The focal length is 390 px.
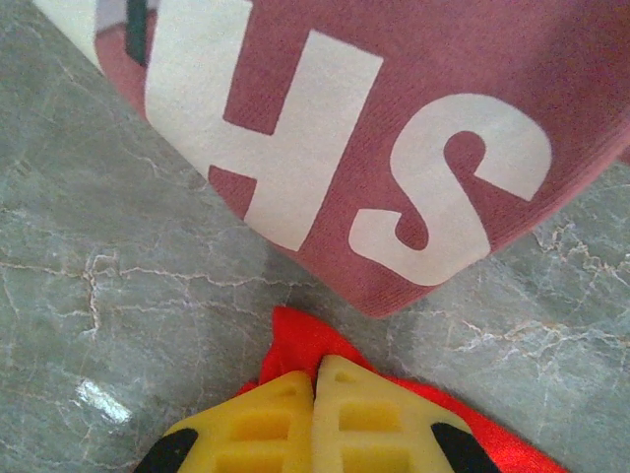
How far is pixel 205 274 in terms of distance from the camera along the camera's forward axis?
0.10 m

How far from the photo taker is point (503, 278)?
0.320 ft

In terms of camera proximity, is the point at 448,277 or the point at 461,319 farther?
the point at 461,319

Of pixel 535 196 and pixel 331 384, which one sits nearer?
pixel 535 196

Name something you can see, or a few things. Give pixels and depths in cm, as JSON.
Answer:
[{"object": "folded maroon-pink t-shirt", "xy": [394, 129], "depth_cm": 5.4}]

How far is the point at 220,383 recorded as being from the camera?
10.0 centimetres

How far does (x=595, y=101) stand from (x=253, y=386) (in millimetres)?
90

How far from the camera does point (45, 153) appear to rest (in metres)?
0.10

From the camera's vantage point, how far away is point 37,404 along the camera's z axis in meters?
0.10

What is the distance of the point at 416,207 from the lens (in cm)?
6.1

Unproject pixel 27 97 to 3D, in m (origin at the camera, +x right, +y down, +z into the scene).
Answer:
(-0.070, -0.035, 0.095)

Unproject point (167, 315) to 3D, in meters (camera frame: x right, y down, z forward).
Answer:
(-0.036, 0.020, 0.099)

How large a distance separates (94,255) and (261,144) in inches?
2.68

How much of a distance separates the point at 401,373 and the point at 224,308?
0.158ft

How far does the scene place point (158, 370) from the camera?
100 mm

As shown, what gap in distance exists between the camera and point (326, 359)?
0.09 meters
